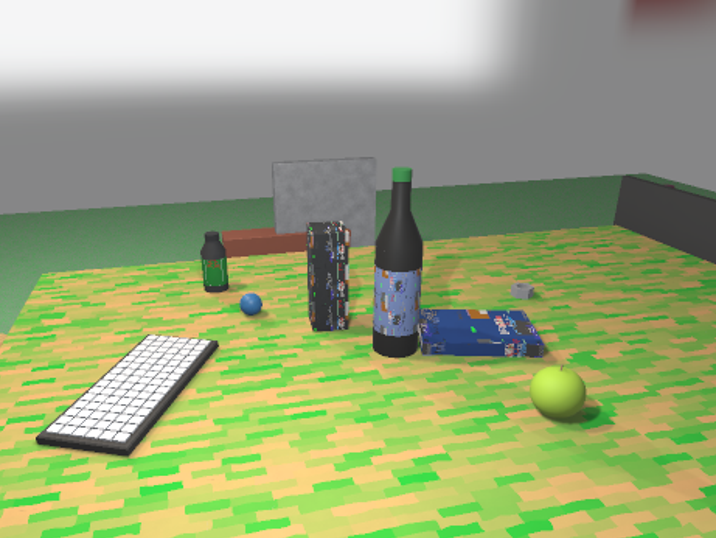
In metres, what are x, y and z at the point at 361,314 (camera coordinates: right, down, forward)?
(0.006, 0.089, 1.124)

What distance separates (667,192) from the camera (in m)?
1.537

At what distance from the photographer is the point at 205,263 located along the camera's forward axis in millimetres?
1197

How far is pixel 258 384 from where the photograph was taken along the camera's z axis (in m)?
0.879

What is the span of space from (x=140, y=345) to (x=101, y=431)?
23.8 cm

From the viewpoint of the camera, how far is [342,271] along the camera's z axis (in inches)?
40.18

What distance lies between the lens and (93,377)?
89.2cm

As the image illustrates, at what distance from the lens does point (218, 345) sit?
38.86 inches

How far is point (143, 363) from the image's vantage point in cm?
90.7

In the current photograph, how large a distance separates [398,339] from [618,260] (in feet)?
2.440

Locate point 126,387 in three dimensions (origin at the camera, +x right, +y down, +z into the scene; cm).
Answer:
(-33.6, 17.3, 83.3)

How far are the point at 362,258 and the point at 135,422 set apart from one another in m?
0.773

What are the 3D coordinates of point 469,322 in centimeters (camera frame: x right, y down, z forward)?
(19.6, 9.5, 104.2)

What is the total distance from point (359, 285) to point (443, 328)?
0.296m

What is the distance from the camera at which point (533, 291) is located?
3.985ft

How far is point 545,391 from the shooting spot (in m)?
0.787

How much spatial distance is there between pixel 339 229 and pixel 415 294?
18.0 centimetres
